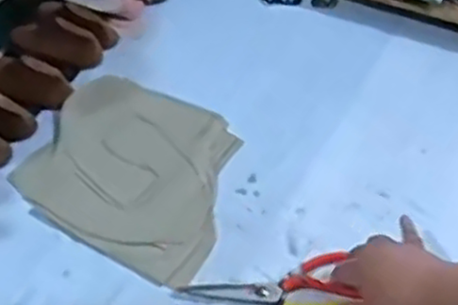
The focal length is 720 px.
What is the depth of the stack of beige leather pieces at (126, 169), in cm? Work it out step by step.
Endpoints: (28, 155), (208, 255)
True span ≈ 24.2 cm
Apparent span = √((208 - 28)² + (255 - 155)²) = 206 px
Distance from the camera = focal length · true span / apparent span = 720 · 24.2 / 206 = 84.6 cm
